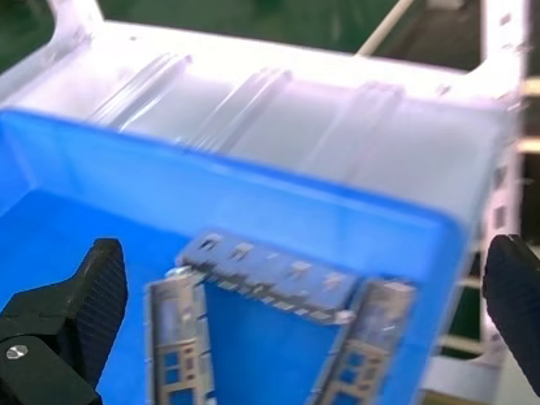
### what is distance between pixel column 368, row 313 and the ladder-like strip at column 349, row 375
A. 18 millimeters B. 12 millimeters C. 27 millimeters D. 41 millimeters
D

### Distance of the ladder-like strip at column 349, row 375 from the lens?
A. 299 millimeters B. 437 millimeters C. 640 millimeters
A

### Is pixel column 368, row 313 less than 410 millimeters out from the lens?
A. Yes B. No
A

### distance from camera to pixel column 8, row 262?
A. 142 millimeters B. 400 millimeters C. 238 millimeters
B

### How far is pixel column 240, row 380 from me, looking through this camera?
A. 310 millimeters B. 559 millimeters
A

